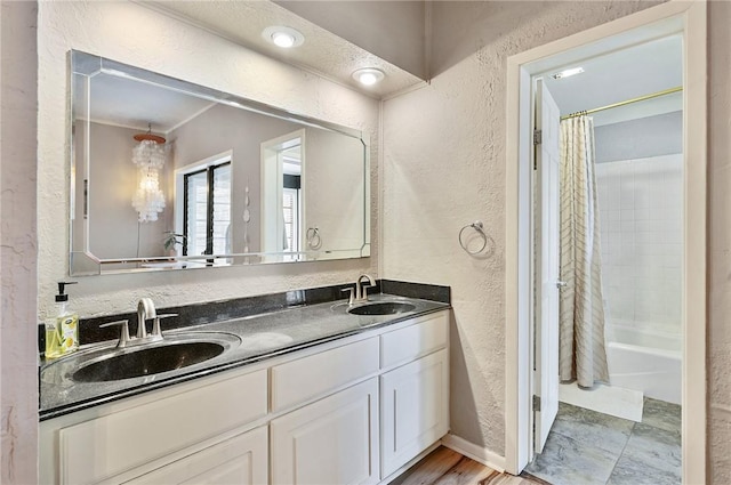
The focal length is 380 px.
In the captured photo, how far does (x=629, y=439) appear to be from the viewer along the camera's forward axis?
2.17 m

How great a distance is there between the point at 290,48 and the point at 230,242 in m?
0.97

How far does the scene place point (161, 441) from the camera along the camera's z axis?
1032 millimetres

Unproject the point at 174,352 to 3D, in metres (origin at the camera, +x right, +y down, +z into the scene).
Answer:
(-0.71, 0.41, 1.39)

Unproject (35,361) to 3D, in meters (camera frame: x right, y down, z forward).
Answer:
(-0.56, 0.20, 0.64)

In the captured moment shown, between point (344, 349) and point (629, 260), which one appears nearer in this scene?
point (344, 349)

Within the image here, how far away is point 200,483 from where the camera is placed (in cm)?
111

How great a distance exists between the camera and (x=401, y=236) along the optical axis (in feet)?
7.66

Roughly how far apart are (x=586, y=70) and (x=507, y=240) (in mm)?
1363

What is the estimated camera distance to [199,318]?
1.62m

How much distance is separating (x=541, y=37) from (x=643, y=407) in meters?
2.49

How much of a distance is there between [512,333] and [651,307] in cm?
205

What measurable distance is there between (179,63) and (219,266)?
0.88 m

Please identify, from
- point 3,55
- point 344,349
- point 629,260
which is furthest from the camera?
point 629,260

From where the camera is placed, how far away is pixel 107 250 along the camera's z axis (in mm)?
1385

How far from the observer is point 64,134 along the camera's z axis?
4.28ft

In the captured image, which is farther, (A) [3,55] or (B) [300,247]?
(B) [300,247]

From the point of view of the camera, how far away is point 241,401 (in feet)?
3.94

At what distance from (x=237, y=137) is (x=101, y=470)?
1347mm

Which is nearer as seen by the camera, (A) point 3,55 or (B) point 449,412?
(A) point 3,55

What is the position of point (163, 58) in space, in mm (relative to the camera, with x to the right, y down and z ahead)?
(-819, -747, 1526)

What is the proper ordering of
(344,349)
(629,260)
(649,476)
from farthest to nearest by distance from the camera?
(629,260)
(649,476)
(344,349)

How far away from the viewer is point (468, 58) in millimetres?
1998
